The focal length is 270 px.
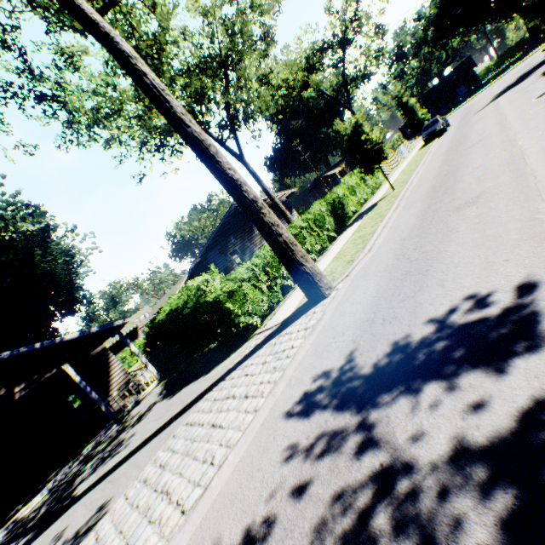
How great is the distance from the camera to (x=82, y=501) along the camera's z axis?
742cm

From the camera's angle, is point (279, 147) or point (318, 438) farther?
point (279, 147)

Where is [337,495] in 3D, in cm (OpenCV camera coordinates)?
(67, 229, 280)

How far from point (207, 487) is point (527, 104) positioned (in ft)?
60.4

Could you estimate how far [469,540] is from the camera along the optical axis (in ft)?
6.24

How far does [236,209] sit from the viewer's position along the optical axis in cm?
2519

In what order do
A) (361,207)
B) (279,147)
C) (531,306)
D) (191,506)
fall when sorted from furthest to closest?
(279,147) → (361,207) → (191,506) → (531,306)

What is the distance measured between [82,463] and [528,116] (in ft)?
72.2

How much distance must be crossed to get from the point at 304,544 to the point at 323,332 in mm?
3918

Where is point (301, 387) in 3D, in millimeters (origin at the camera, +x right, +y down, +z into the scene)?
(516, 2074, 4934)

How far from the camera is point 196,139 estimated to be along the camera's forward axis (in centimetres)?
753

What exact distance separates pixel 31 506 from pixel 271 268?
12.6 meters

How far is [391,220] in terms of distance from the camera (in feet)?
35.7

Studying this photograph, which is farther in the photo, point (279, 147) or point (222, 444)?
point (279, 147)

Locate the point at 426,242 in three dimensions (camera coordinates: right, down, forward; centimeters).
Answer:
(379, -75, 673)

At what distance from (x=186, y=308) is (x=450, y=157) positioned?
14358 mm

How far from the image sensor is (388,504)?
2.42m

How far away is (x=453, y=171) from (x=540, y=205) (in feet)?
23.6

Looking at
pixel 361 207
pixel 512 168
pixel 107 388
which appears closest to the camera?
pixel 512 168

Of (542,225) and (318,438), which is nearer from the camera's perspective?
(318,438)

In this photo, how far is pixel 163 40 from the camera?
10.1 m

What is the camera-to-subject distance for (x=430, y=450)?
2570 millimetres

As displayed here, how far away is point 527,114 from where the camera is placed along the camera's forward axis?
1073cm
